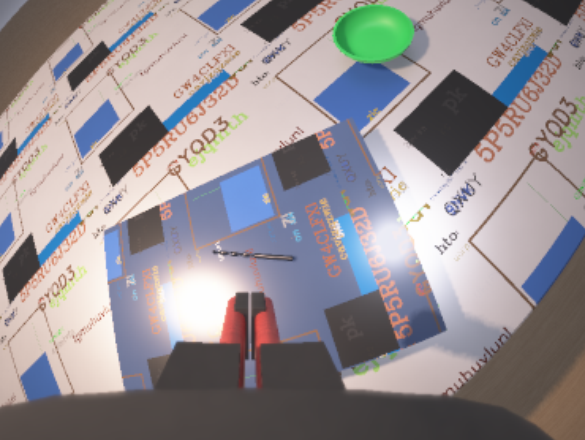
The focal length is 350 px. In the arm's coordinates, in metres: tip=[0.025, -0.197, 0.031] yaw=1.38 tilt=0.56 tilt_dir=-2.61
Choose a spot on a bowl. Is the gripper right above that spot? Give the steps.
Bowl: at (373, 34)
Where the gripper would land: (304, 320)
Gap right in the picture: about 0.084 m
Gap up in the picture: about 0.259 m
Picture right, in the arm's axes = (cos(yaw), sin(yaw)) = (cos(1.38), sin(1.38)) = (0.190, 0.982)
Picture up, in the arm's axes = (-sin(yaw), cos(yaw)) = (-0.982, 0.190)
Move = gap right * picture right + gap up * picture up = 0.084 * (0.190, 0.982) + 0.259 * (-0.982, 0.190) = (-0.238, 0.132) m
Target = tip + move = (0.025, -0.197) + (-0.238, 0.132) = (-0.213, -0.065) m
Distance to move = sqrt((-0.238)^2 + 0.132^2) = 0.272 m
Lined up (within 0.02 m)? 0.272 >= 0.02, so no
